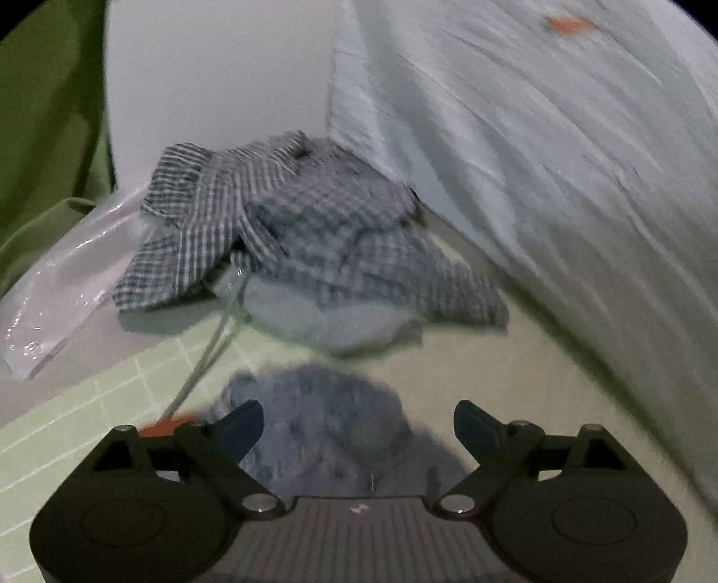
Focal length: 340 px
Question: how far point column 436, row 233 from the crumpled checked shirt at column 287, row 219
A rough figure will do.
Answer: The crumpled checked shirt at column 287, row 219 lies at a distance from point column 436, row 233 of about 24 cm.

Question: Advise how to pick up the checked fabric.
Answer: Pinch a raised fold and lift gently.

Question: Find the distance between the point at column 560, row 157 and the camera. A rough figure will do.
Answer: In camera coordinates, the point at column 560, row 157 has a depth of 26 cm.

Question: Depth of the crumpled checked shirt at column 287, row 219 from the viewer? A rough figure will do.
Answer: From the lens, the crumpled checked shirt at column 287, row 219 is about 29 cm away.

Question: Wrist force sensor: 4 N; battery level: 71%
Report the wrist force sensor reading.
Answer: The wrist force sensor reads 4 N.

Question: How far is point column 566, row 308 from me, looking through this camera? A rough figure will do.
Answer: From the viewpoint of this photo, point column 566, row 308 is 33 cm away.

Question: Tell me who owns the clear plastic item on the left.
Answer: Can't tell from the photo.

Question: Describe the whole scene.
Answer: A crumpled dark-and-white checked cloth lies in the middle of a pale surface, with a bluish-grey bunched fabric nearer the camera. A light green surface with white grid lines and some clear plastic are on the left, and a large silvery-white sheet hangs on the right. Two dark gripper parts show at the bottom.

